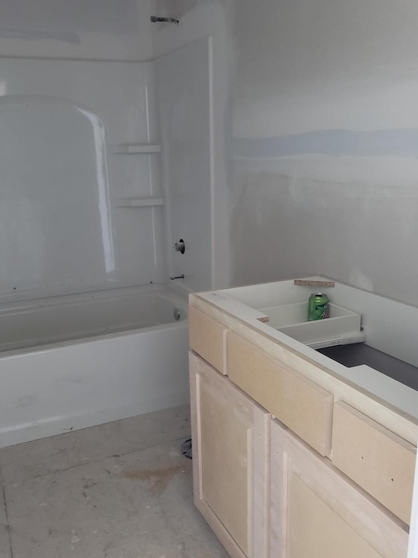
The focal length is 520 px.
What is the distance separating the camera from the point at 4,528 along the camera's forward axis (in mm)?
1855

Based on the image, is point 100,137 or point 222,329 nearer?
point 222,329

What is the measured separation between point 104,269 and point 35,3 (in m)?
1.61

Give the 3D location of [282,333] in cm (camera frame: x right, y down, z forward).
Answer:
(20, 15, 139)

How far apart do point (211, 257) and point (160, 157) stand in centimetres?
94

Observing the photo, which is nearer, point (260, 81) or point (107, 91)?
point (260, 81)

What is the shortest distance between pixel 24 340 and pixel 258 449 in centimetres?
227

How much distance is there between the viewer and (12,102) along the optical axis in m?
3.08

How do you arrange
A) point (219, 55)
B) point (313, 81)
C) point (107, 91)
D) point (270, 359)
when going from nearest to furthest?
1. point (270, 359)
2. point (313, 81)
3. point (219, 55)
4. point (107, 91)

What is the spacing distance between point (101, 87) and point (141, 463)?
2260mm

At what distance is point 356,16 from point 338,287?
2.87ft

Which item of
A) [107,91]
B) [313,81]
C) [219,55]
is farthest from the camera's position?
[107,91]

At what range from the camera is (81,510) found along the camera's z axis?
1.95 m

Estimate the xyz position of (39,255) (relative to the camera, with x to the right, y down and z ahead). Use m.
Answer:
(-1.08, -0.15, 3.27)

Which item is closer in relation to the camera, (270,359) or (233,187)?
(270,359)

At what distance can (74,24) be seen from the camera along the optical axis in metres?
3.07

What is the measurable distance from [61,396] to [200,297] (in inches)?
48.0

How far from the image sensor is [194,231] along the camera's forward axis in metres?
3.03

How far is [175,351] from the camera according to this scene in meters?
2.71

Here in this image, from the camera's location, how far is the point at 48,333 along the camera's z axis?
10.7 feet

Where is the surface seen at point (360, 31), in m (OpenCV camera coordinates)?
(0.48, -0.78, 1.68)

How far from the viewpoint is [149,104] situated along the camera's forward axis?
3.35m

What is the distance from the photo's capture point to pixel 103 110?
3.26 metres
